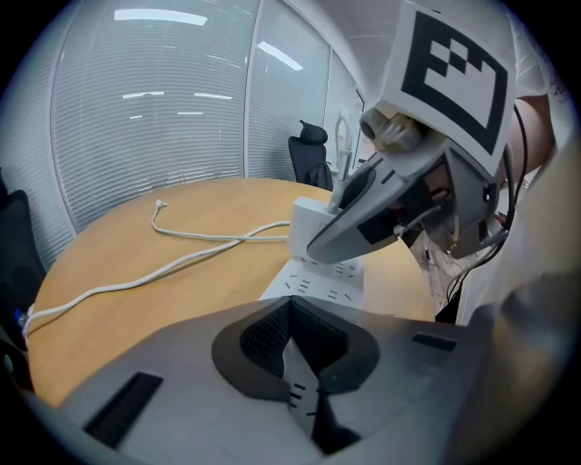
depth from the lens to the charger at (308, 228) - 13.5cm
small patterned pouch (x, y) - Not in the image
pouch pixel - Can't see any pouch
